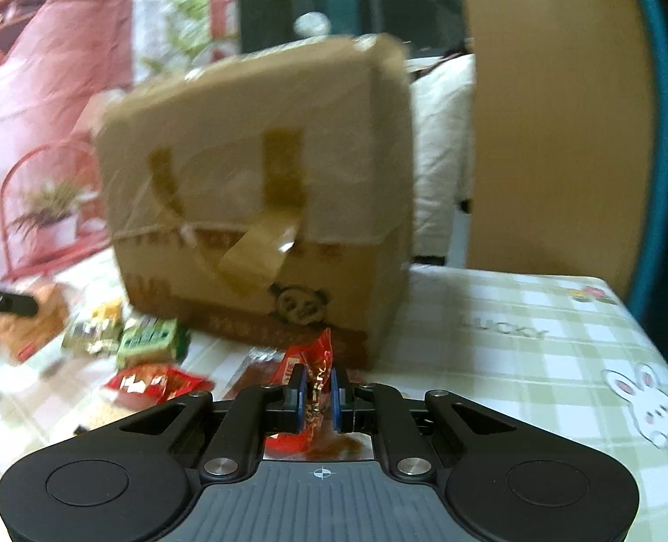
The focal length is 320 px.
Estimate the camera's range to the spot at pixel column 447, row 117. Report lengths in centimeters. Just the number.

64.2

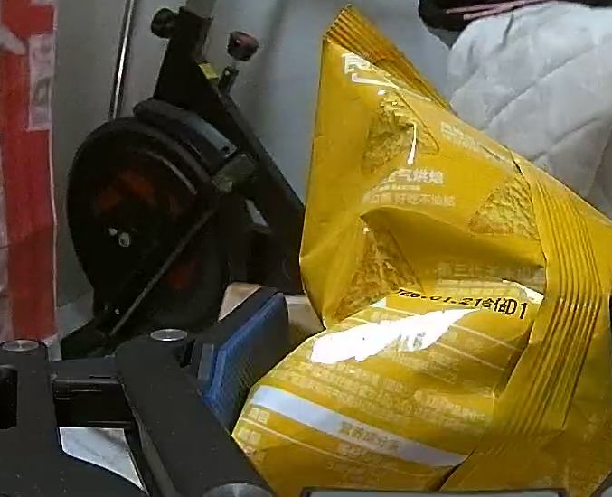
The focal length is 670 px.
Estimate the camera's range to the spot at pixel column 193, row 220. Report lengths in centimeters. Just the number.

124.9

